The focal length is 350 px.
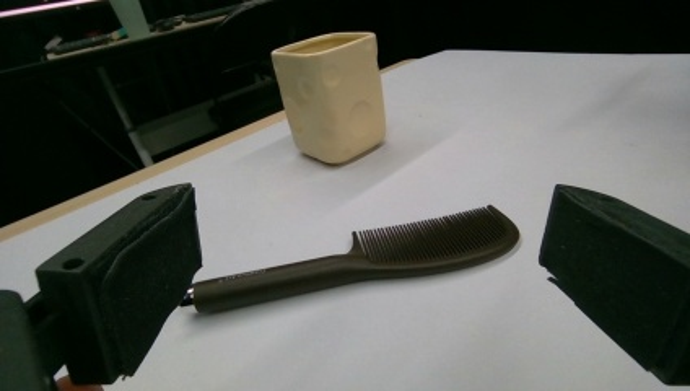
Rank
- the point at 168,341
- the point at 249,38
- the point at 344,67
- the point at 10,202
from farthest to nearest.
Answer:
the point at 10,202 → the point at 249,38 → the point at 344,67 → the point at 168,341

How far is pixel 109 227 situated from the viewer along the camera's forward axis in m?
0.07

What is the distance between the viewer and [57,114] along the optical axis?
1445 millimetres

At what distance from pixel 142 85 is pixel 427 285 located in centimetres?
186.6

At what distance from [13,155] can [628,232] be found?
186.8 cm

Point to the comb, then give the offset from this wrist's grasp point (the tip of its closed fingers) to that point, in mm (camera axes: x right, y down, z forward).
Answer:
(358,256), offset (-1, 31, 110)

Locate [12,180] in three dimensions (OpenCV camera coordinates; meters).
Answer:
(-1.302, -0.062, 1.372)

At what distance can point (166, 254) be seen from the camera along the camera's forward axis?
3.09 inches

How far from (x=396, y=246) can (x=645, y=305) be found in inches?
6.53

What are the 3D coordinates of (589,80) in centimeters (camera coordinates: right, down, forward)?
(30.5, -14.4, 43.7)

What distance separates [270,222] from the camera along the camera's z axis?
289 millimetres

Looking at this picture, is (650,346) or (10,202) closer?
(650,346)

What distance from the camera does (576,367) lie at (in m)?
0.16

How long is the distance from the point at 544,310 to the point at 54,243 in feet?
1.28

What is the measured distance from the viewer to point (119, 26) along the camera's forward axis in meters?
1.26

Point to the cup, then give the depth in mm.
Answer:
(331, 95), 309 mm

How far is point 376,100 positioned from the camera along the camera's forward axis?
0.34m

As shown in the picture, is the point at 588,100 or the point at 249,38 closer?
the point at 588,100

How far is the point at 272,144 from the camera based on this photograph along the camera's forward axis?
1.412ft
